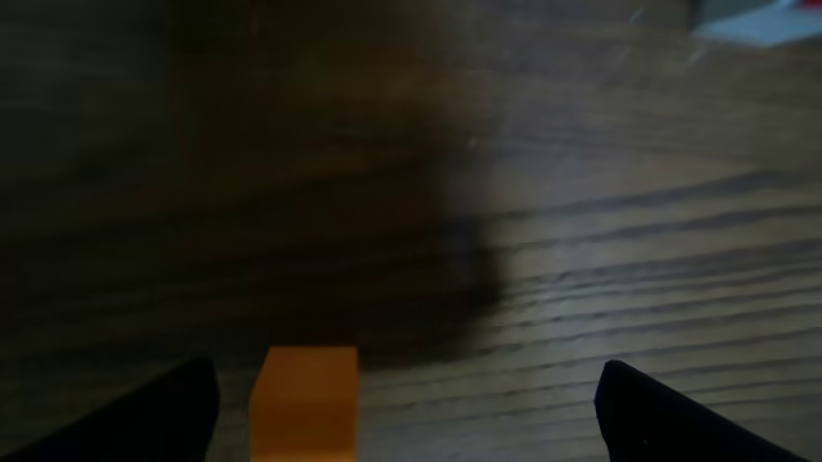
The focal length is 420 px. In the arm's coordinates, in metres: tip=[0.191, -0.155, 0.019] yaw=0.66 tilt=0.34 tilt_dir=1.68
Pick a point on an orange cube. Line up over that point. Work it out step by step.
Orange cube: pixel (305, 398)
Where the gripper would land: (391, 333)
Offset right in the image ≈ -0.022 m
Offset up in the image ≈ -0.004 m
Image right, in the arm's axes = (cos(yaw), sin(yaw)) = (cos(0.66), sin(0.66)) = (0.790, 0.613)
Image up, in the arm's axes = (-sin(yaw), cos(yaw)) = (-0.613, 0.790)
Move = offset right × image right + offset up × image up = -0.022 × (0.790, 0.613) + (-0.004) × (-0.613, 0.790) = (-0.015, -0.017) m
Target = tip + move = (0.191, -0.155) + (-0.015, -0.017) = (0.176, -0.172) m
Length of the move = √((-0.015)² + (-0.017)²) = 0.023 m
Lined up to begin with (within 0.02 m)? 0.023 ≥ 0.02, so no
